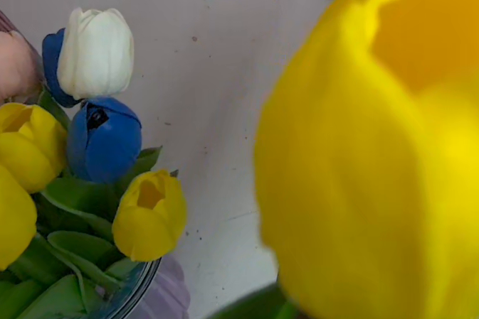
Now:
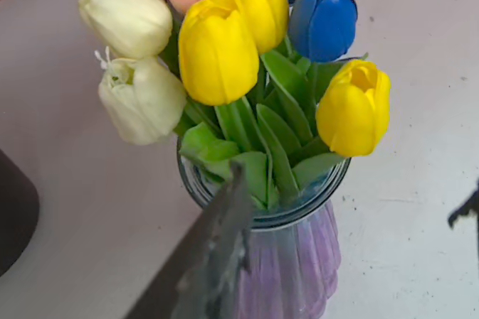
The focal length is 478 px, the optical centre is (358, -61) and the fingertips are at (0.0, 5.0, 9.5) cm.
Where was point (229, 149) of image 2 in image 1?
[23, 296]
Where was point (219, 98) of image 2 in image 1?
out of view
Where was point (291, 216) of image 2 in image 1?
out of view
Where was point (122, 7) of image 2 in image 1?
out of view
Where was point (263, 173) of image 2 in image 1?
[74, 290]
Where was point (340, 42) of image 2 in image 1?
[125, 157]
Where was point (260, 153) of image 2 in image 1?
[65, 277]
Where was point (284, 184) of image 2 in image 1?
[102, 282]
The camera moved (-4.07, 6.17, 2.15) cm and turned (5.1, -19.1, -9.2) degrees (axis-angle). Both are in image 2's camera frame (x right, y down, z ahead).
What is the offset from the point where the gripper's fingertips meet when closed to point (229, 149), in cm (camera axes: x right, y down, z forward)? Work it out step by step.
Match in image 1: (23, 296)
Lens distortion: small, but non-square pixels can throw off triangulation
Depth ≈ 22.6 cm
Right of the camera ≈ -6.1 cm
Down from the camera ≈ 9.3 cm
From the fingertips = (right, down, depth) − fingertips = (-6.1, 9.3, 22.6) − (0.0, 5.0, 9.5) = (-6.1, 4.3, 13.1) cm
Would closing now pinch that exact spot? no
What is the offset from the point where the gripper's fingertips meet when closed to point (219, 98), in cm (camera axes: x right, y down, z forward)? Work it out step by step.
Match in image 1: out of view, so can't triangulate
Depth ≈ 20.3 cm
Right of the camera ≈ -5.9 cm
Down from the camera ≈ 6.4 cm
From the fingertips = (right, down, depth) − fingertips = (-5.9, 6.4, 20.3) − (0.0, 5.0, 9.5) = (-5.9, 1.4, 10.8) cm
Would closing now pinch that exact spot? no
